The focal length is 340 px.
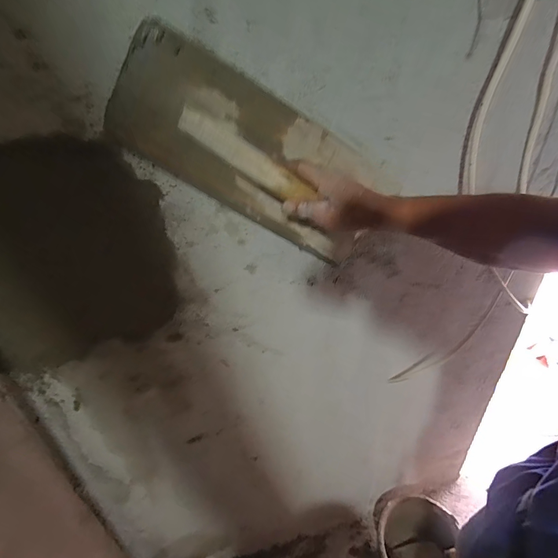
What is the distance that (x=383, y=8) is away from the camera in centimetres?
41.5

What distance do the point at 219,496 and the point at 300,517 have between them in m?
0.360

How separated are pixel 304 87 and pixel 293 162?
0.097 metres

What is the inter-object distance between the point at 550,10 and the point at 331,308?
0.541 metres

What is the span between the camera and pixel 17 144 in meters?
0.383

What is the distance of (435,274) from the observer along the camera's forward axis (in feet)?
2.190

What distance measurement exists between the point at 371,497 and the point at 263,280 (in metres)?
0.978

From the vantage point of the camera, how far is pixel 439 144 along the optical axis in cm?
51.4

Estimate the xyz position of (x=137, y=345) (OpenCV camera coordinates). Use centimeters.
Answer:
(-23.7, 11.2, 56.3)

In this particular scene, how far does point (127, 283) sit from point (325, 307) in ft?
1.136

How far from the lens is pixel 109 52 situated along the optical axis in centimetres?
36.3

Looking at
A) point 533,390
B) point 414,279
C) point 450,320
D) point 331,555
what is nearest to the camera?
point 414,279

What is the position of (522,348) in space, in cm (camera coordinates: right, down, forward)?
(115.9, 33.2, 160.0)

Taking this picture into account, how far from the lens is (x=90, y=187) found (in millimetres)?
430

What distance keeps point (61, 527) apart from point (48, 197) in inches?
27.00

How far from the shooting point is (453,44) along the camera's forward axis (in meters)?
0.461

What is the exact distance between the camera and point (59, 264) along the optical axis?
0.472 metres

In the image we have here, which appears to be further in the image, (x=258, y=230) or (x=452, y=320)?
(x=452, y=320)

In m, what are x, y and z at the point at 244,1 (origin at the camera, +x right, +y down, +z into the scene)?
(-0.038, -0.306, 0.371)

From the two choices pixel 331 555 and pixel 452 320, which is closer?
pixel 452 320

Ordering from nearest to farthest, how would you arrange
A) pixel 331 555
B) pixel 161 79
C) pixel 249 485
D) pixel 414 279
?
pixel 161 79, pixel 414 279, pixel 249 485, pixel 331 555

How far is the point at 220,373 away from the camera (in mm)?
653

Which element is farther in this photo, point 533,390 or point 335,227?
point 533,390
